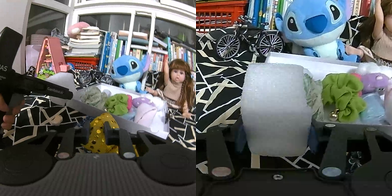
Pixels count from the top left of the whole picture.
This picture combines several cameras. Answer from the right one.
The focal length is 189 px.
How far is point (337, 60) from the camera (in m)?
0.414
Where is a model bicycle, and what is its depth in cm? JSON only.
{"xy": [250, 41], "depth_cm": 46.8}
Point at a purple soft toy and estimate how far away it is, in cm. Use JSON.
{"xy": [375, 81], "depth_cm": 30.5}
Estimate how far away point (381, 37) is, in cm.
45.6
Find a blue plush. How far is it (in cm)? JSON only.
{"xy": [317, 26], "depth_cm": 37.6}
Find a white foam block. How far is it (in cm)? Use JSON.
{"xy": [275, 107], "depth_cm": 11.8}
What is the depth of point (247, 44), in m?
0.466
